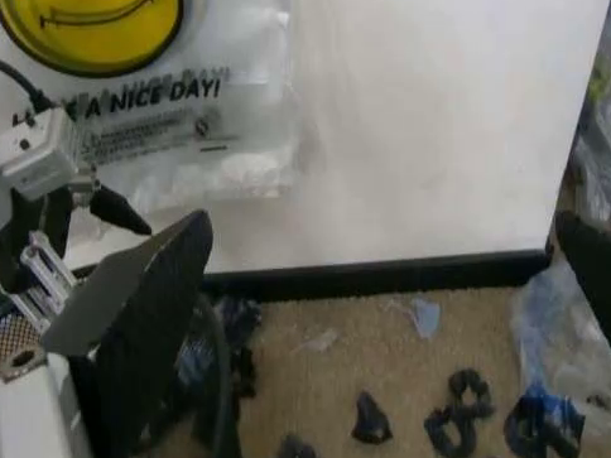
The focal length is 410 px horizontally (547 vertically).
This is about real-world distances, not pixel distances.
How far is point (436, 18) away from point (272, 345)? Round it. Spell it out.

Sixteen inches.

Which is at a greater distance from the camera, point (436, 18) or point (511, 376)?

Point (511, 376).

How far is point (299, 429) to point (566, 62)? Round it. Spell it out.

Eighteen inches.

